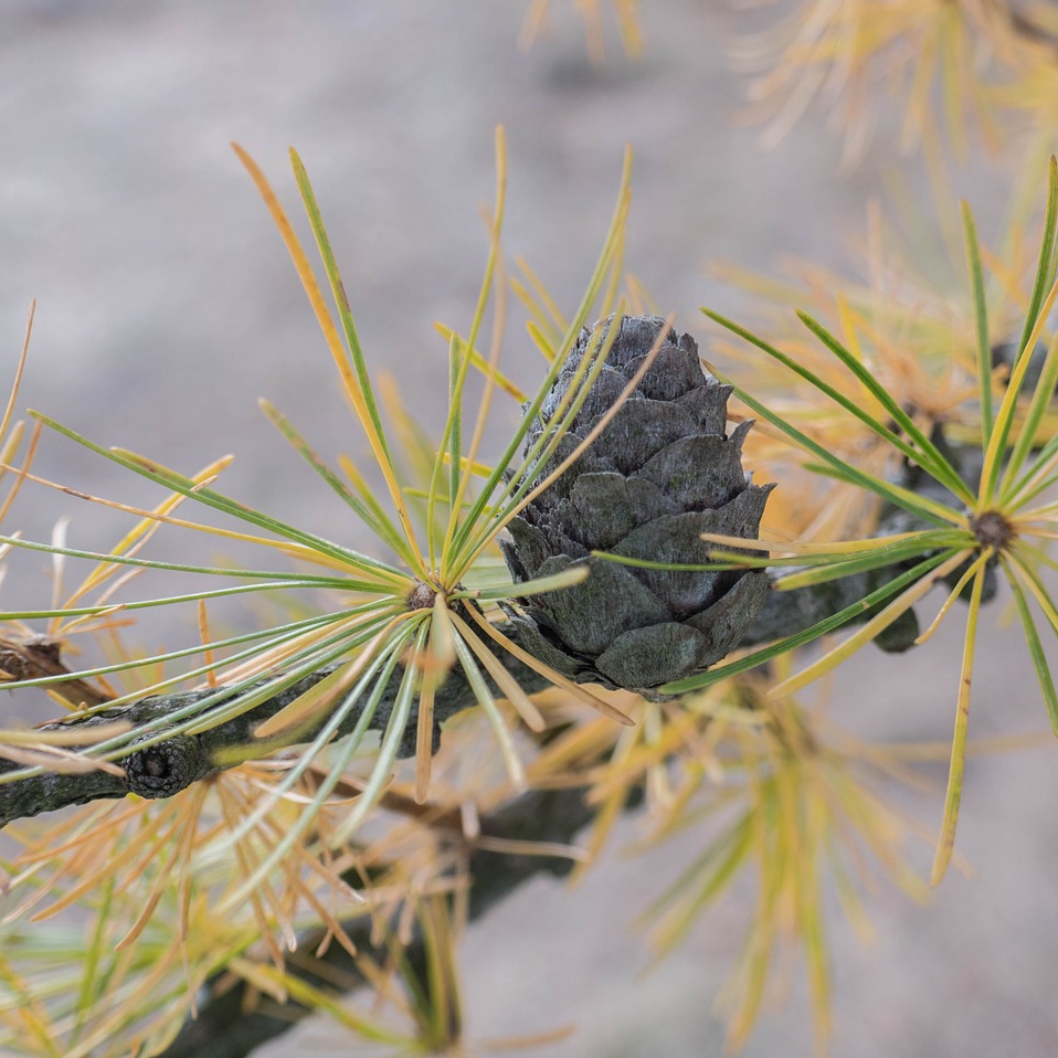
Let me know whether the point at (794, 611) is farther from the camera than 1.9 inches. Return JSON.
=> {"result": true}
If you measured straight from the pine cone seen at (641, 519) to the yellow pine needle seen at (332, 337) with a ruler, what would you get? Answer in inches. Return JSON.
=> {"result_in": 1.0}
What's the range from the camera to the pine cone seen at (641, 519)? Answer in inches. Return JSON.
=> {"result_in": 3.5}
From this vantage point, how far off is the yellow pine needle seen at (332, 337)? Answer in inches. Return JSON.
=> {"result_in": 3.7}
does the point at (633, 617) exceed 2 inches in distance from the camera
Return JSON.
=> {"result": true}
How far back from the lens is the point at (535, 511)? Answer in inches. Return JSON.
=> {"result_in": 3.7}
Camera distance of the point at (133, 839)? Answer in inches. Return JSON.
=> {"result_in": 4.7}
